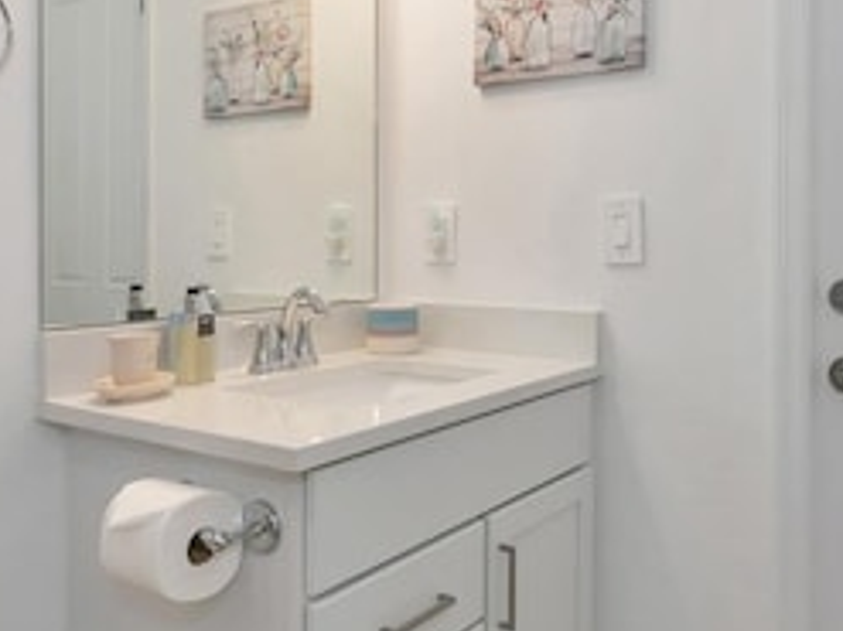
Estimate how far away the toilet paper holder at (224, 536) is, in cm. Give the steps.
Edge pixels: (186, 541), (281, 525)
Actual size ~ 11.7 cm
Size in pixels = sqrt((281 - 186)**2 + (541 - 525)**2) = 96 px
Focal length ~ 840 px
Depth = focal length * actual size / size in pixels = 840 * 11.7 / 96 = 102.4 cm
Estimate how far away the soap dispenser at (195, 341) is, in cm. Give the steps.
Edge pixels: (195, 285), (194, 385)
Actual size ~ 16.5 cm
Size in pixels = sqrt((195 - 194)**2 + (385 - 285)**2) = 100 px
Depth = focal length * actual size / size in pixels = 840 * 16.5 / 100 = 138.6 cm
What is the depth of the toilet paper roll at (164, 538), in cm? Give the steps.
Edge pixels: (97, 548), (241, 548)
Actual size ~ 16.8 cm
Size in pixels = 241 - 97 = 144 px
Depth = focal length * actual size / size in pixels = 840 * 16.8 / 144 = 98.0 cm
